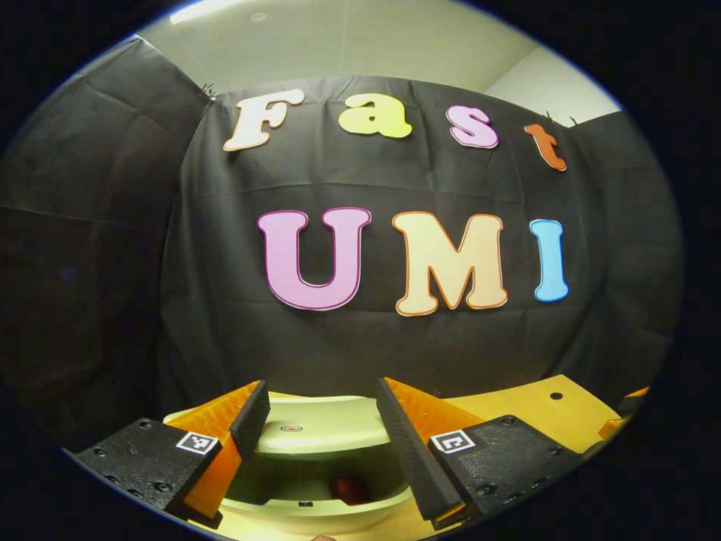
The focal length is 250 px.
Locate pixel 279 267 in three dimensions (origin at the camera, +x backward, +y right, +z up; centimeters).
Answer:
(-62.2, -21.7, 0.9)

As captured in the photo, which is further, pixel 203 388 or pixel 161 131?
pixel 203 388

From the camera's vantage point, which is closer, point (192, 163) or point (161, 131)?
point (161, 131)

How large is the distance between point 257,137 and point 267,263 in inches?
18.32

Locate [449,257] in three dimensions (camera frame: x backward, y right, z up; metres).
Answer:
(-0.608, 0.238, 0.040)

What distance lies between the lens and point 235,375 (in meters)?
0.668

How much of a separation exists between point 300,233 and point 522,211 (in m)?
0.684

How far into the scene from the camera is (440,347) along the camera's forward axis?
624 millimetres

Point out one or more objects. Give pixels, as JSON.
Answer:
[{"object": "green garbage bin", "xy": [312, 512]}]

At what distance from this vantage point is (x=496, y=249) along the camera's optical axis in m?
0.607

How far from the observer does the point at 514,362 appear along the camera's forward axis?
616mm

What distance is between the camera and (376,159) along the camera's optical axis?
612 millimetres

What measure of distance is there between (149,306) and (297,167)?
638 mm

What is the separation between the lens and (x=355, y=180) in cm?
60.5

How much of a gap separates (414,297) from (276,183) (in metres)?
0.518

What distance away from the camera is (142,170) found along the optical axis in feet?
1.278

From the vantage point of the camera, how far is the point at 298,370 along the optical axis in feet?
2.144
